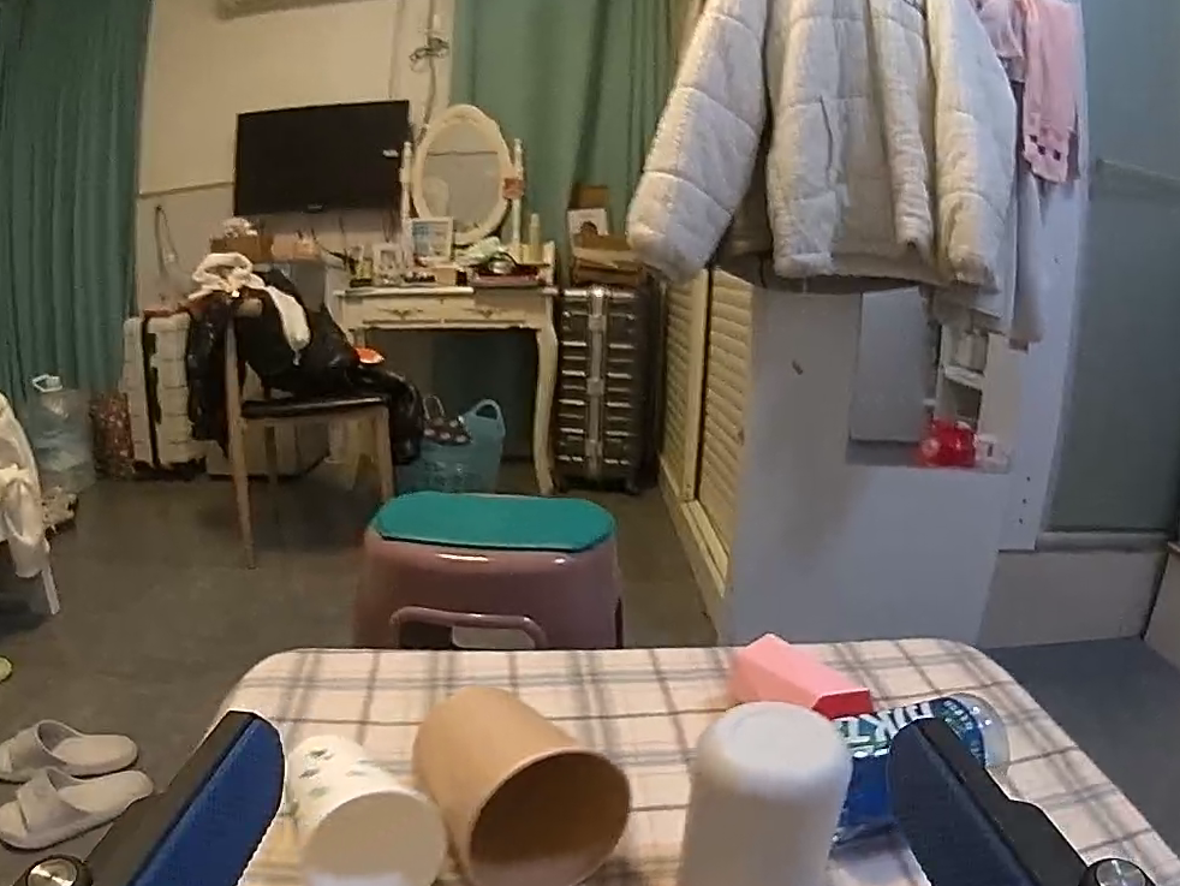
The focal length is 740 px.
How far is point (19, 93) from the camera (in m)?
2.453
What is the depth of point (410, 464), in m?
1.975
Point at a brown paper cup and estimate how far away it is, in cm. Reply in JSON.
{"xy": [534, 808], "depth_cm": 37.8}
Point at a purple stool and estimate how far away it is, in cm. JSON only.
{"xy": [487, 563], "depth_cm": 87.5}
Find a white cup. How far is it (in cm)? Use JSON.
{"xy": [373, 840], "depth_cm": 30.3}
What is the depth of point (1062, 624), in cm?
154.2
